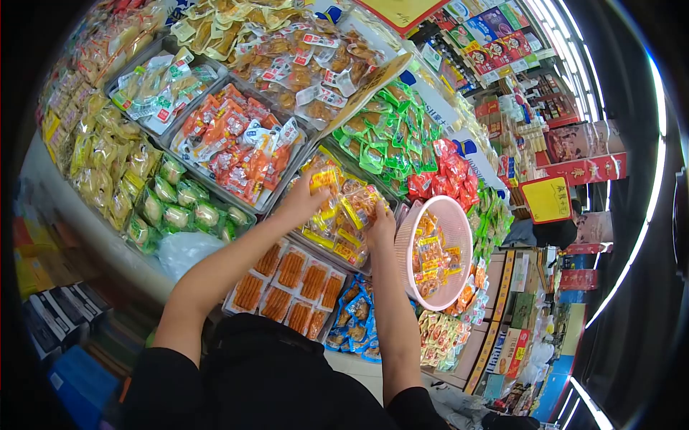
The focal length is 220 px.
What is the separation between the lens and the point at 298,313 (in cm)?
53.7

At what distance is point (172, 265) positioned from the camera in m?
0.389

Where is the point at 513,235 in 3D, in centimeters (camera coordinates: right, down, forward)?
(211.8, 15.0, 236.2)

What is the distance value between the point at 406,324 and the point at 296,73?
1.914ft

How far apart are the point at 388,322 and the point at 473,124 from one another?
3.506 feet

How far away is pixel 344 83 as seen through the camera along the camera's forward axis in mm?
463

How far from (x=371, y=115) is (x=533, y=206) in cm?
78.0

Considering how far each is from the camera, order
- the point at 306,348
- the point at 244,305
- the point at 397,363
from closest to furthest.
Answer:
the point at 397,363
the point at 306,348
the point at 244,305

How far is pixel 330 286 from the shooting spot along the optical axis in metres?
0.601

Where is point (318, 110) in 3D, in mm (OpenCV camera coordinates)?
(-81, -271, 474)

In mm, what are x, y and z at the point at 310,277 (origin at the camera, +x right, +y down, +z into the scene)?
(-111, 142, 568)

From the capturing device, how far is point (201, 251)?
38.6 centimetres

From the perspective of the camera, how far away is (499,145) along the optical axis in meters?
2.150

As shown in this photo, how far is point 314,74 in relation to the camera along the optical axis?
0.425 metres

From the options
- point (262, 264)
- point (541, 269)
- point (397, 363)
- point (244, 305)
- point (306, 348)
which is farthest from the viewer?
point (541, 269)

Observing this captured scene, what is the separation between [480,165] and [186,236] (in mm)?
935

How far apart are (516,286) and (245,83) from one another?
226.8 cm

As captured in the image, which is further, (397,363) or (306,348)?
(306,348)

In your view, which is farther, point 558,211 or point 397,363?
point 558,211

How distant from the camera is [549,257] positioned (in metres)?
3.000

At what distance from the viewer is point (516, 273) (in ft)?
5.397

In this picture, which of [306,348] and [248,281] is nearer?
[306,348]

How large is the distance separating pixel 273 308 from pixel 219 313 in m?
0.140
